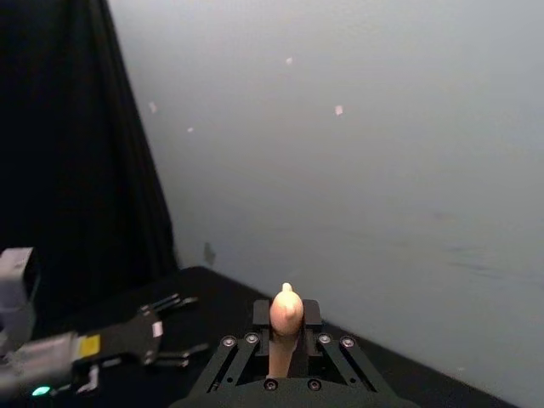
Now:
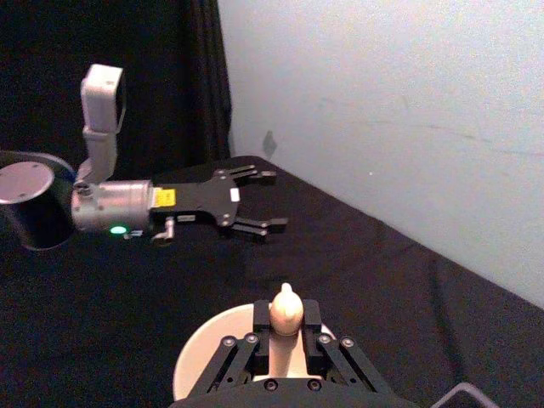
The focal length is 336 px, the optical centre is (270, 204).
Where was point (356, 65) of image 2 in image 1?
[262, 183]
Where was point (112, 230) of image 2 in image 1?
[34, 393]
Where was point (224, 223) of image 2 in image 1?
[147, 361]
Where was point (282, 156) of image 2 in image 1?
[221, 264]
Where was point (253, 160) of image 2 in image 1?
[195, 272]
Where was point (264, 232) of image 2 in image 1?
[186, 362]
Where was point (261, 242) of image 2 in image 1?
[184, 371]
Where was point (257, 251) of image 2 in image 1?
[197, 372]
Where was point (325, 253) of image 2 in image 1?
hidden
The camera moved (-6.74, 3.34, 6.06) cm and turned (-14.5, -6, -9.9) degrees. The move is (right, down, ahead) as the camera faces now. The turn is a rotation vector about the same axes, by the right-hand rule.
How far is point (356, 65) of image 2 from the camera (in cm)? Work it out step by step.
Match in image 1: (262, 183)
Lens distortion: small
With the camera's turn undone = (262, 183) rotated by (14.5, 6, 9.9) degrees = (309, 96)
Parallax in x = 309 - 356 = -47 px
Pixels from centre = 309 - 270 = 39 px
Depth = (focal length × move right - pixels from centre × move ahead) / parallax = (336 × (-6.74) - 39 × 6.06) / (-47) = (-2264.64 - 236.34) / (-47) = -2500.98 / (-47) = 53.2 cm
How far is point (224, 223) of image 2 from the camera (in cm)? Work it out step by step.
Match in image 1: (147, 361)
Lens distortion: small
With the camera's turn undone = (147, 361) rotated by (14.5, 6, 9.9) degrees = (177, 246)
Parallax in x = 177 - 224 = -47 px
Pixels from centre = 177 - 270 = -93 px
Depth = (focal length × move right - pixels from centre × move ahead) / parallax = (336 × (-6.74) - (-93) × 6.06) / (-47) = (-2264.64 - (-563.58)) / (-47) = -1701.06 / (-47) = 36.2 cm
